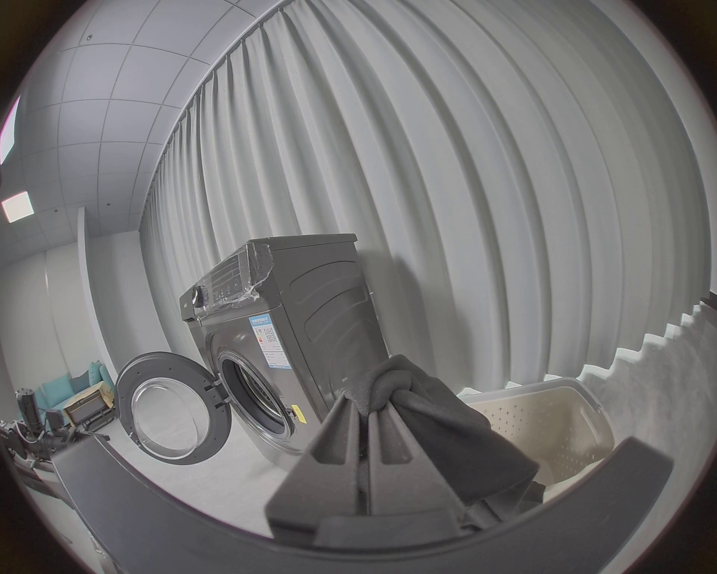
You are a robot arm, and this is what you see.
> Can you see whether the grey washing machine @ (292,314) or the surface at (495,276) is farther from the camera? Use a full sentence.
Of the grey washing machine @ (292,314) and the surface at (495,276), the one sitting further away is the surface at (495,276).
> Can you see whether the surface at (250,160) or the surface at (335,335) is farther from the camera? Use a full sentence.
Of the surface at (250,160) and the surface at (335,335), the one sitting further away is the surface at (250,160).
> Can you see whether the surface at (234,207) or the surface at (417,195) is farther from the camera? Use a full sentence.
Of the surface at (234,207) and the surface at (417,195), the one sitting further away is the surface at (234,207).
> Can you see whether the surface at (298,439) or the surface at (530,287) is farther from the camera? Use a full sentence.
Of the surface at (298,439) and the surface at (530,287), the one sitting further away is the surface at (530,287).
